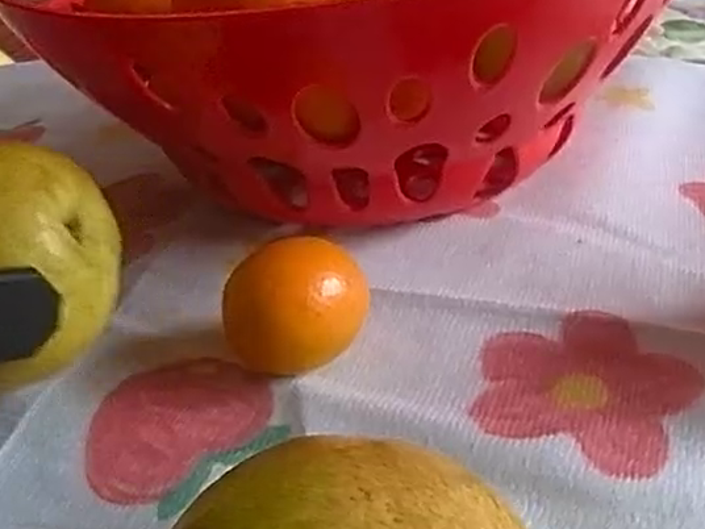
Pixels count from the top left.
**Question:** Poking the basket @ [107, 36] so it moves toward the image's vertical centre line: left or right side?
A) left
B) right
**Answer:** A)

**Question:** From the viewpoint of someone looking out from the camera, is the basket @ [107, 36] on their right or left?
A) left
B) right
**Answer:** A)

